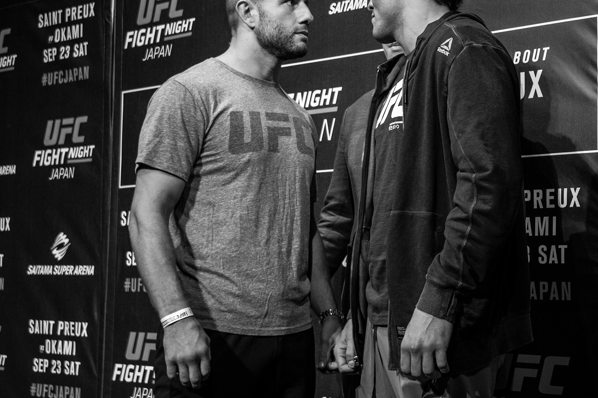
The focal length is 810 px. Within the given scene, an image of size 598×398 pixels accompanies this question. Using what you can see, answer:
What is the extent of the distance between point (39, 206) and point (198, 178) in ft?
7.71

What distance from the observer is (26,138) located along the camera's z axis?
4.23m

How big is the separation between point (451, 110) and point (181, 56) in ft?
7.15

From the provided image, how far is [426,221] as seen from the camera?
171cm

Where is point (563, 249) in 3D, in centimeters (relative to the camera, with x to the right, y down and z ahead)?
(78, 15, 237)

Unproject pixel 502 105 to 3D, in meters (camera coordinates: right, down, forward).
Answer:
(0.42, -0.19, 1.64)

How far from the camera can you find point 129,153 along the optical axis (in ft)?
12.3

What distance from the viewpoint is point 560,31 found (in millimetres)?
2438

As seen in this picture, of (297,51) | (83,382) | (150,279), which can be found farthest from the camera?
(83,382)

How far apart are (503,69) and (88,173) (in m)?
2.65

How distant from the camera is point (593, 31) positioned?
237 cm

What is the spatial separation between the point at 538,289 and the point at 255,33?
1.12m

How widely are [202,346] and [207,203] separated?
36cm

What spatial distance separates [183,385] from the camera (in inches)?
74.1

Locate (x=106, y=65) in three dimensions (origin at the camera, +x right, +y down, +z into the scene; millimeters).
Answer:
(-922, -641, 3906)

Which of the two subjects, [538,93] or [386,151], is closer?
[386,151]

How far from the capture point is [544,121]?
243 cm

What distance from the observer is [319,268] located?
221cm

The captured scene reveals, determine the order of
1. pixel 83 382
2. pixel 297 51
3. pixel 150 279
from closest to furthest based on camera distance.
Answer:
pixel 150 279 → pixel 297 51 → pixel 83 382

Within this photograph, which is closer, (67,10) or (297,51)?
(297,51)

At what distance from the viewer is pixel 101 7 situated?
155 inches

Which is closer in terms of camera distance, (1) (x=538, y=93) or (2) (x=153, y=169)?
(2) (x=153, y=169)

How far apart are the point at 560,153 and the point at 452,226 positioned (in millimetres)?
931
